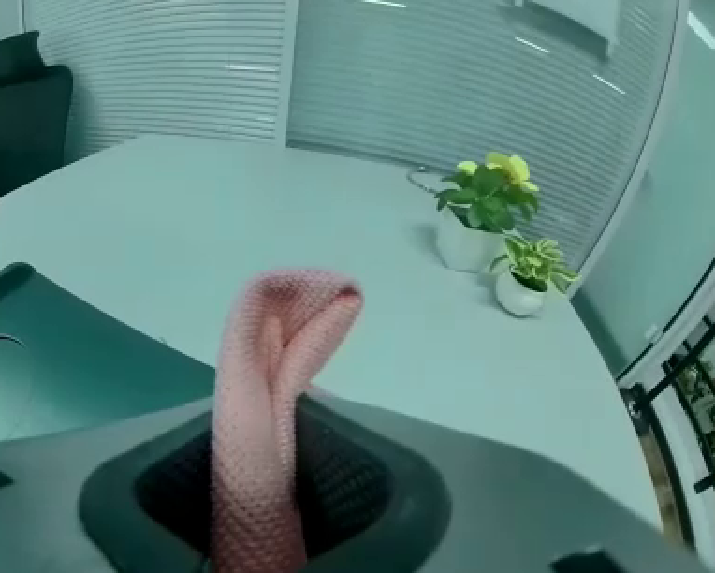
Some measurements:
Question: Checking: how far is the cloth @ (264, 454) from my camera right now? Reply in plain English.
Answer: The cloth @ (264, 454) lies at roughly 7.0 centimetres from the camera.

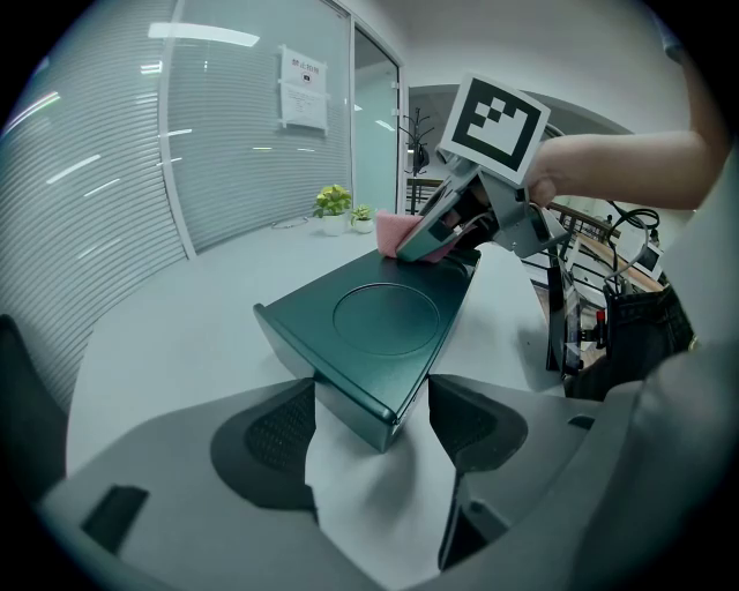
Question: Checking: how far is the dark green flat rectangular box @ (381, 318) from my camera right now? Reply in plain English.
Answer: The dark green flat rectangular box @ (381, 318) lies at roughly 12.8 centimetres from the camera.

